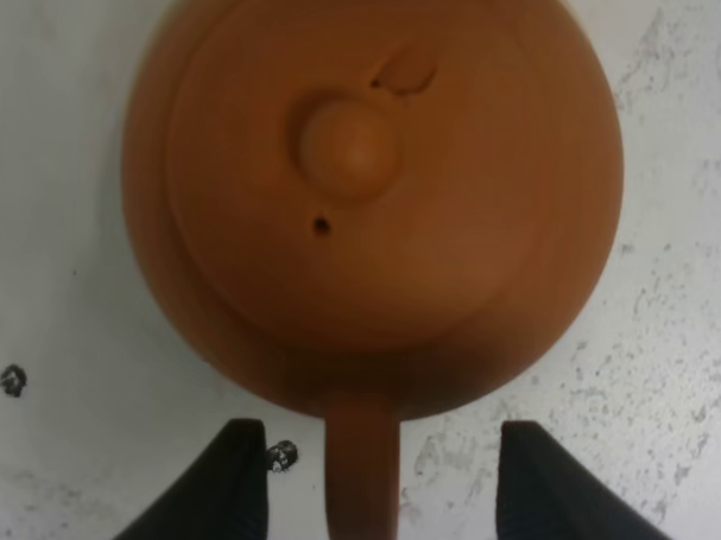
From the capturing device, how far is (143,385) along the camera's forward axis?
0.173 meters

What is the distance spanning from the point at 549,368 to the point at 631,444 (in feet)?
0.082

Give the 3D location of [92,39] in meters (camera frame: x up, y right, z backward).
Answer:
(0.053, -0.061, -0.166)

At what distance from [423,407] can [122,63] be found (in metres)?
0.107

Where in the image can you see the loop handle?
[361, 474]

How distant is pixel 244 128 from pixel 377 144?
0.064 feet

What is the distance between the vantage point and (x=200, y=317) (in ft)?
0.372

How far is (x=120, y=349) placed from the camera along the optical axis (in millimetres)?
172

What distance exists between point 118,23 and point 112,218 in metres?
0.045

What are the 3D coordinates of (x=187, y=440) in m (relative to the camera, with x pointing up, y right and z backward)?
(-0.041, -0.041, -0.173)

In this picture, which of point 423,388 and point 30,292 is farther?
point 30,292

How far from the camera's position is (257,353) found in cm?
11.2

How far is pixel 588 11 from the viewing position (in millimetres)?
156

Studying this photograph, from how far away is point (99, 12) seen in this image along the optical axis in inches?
6.51

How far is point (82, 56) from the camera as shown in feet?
0.546

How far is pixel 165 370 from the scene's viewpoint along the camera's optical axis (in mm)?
172

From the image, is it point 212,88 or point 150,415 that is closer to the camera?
point 212,88

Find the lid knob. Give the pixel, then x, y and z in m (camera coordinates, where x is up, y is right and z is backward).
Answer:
(348,148), at (0.016, -0.002, -0.097)
